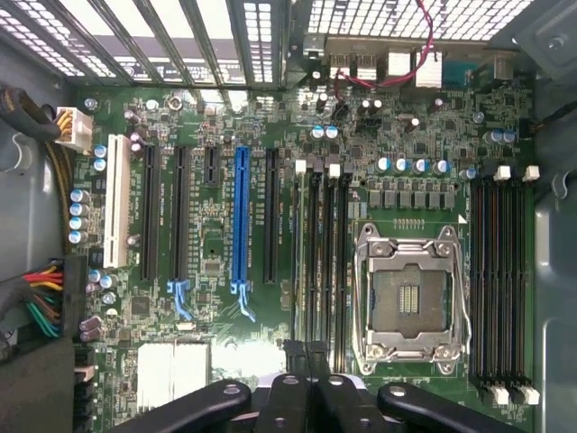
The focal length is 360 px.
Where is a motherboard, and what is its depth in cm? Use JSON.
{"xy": [359, 221], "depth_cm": 24.6}
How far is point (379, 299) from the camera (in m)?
0.242
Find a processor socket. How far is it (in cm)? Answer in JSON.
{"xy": [409, 311], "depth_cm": 24.2}
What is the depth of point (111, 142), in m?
0.227
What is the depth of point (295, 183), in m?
0.234
